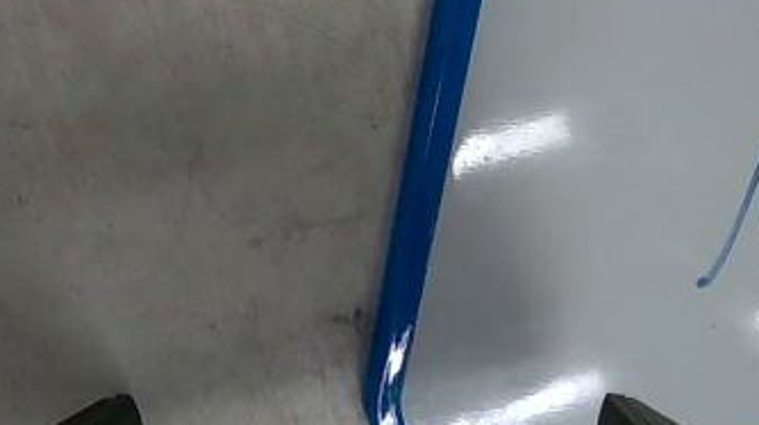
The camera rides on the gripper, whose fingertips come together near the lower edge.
To be level with the whiteboard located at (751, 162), the gripper must still advance 3.9 cm.
The off-center distance of the whiteboard from the gripper centerline is 7.4 cm right.
